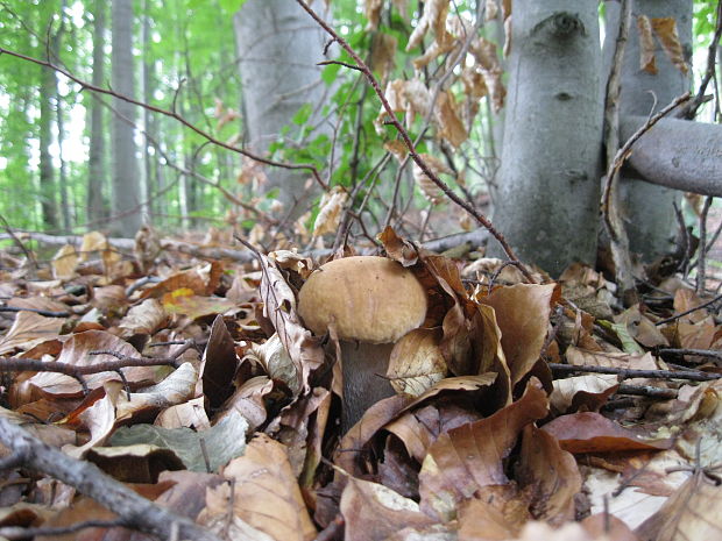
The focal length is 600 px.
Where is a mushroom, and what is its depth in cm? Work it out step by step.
Position in the image: (363, 321)
Edges: (356, 421), (363, 256)
Span in the image = sqrt((363 - 356)^2 + (421 - 256)^2) = 165 px
Real span: about 7.3 cm
Depth = focal length * real span / span in the image = 600 * 7.3 / 165 = 26.5 cm
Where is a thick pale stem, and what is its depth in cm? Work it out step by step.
Position in the image: (363, 378)
Edges: (345, 432), (370, 343)
Span in the image = sqrt((370 - 345)^2 + (432 - 343)^2) = 92 px
Real span: about 4.3 cm
Depth = focal length * real span / span in the image = 600 * 4.3 / 92 = 28.0 cm
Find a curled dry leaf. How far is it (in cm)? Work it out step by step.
Position in the image: (475, 454)
Edges: (422, 505), (543, 391)
Span in the image = sqrt((543 - 422)^2 + (505 - 391)^2) = 166 px
Real span: about 6.7 cm
Depth = focal length * real span / span in the image = 600 * 6.7 / 166 = 24.2 cm
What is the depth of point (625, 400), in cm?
29.5
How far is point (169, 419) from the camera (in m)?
0.276
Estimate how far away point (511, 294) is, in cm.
28.9
